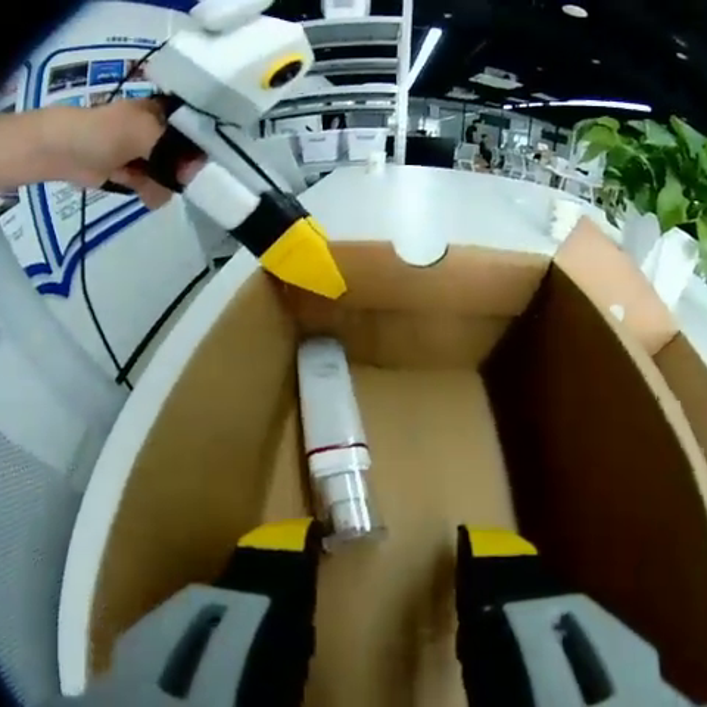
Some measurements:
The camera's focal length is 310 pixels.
Need depth of the box at [539, 401] from the camera. Give it in centimeters.
15.9 cm
How far is the white tube at [336, 442] from me, looking through this camera in centimeters?
13.3 cm
Can I get the width of the white tube at [336, 442] in centimeters?
2.7 cm
Using depth, how far is the box at [539, 401] from the white tube at [336, 442] in centimeters?
11.1 cm
